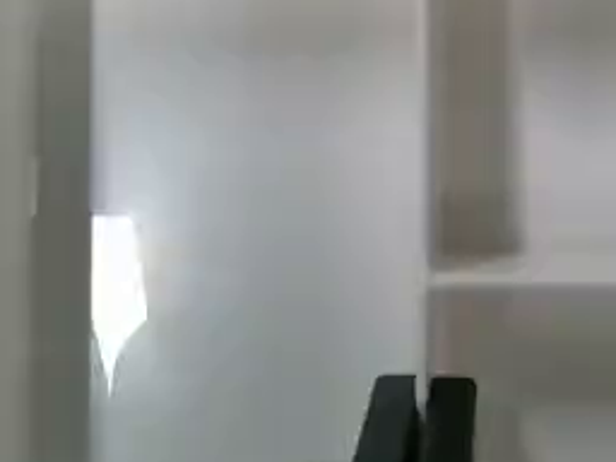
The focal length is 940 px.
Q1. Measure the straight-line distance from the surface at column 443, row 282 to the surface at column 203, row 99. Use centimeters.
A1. 6.3

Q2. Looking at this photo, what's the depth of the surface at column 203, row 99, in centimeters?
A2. 20.1

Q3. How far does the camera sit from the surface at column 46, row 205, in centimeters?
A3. 20.9

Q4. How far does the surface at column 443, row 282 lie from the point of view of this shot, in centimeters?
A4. 18.6

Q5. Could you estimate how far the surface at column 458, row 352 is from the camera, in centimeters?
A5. 18.8

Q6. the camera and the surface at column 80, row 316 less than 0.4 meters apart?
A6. Yes

